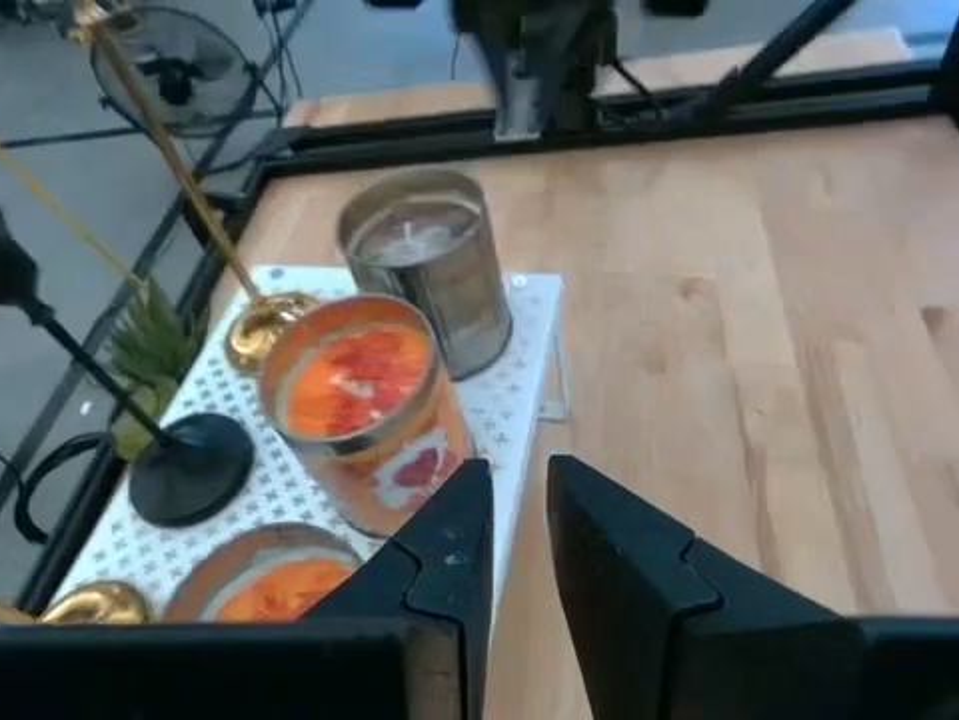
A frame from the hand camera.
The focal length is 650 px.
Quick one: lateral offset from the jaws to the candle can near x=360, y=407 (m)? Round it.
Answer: Left 0.05 metres
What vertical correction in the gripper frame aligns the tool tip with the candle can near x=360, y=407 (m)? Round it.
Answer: Down 0.05 metres
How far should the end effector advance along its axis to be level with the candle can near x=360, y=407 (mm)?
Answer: Roughly 142 millimetres
